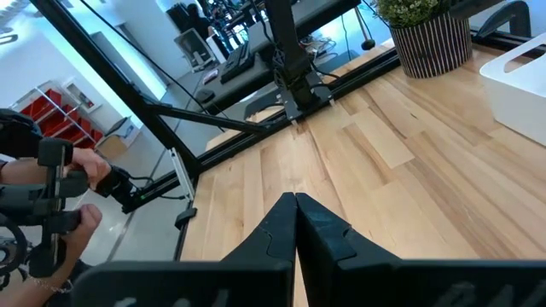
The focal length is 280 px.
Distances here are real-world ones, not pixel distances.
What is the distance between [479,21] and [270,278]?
74.8cm

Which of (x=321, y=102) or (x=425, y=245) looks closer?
(x=425, y=245)

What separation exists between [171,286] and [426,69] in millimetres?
648

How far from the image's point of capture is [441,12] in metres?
0.49

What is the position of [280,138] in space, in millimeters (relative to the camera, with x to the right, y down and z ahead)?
(24, -44, 703)

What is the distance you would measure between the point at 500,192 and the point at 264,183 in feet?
1.28

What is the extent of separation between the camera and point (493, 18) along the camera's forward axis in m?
0.54

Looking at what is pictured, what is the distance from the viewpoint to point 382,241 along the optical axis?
35.7 centimetres

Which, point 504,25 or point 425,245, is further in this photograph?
point 504,25

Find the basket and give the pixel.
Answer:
[521,84]

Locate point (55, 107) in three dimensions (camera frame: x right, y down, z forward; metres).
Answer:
(-3.384, -0.770, 4.332)

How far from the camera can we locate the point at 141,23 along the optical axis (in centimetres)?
466.6

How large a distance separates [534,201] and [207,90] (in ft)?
3.35

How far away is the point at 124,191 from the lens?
0.81 m

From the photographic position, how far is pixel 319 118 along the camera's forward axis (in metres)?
0.68

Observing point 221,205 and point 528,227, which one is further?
point 221,205

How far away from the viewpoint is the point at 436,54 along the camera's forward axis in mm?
534

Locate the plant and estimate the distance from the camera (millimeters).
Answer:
[426, 34], 514 millimeters

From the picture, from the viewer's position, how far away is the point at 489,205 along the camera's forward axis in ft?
1.06
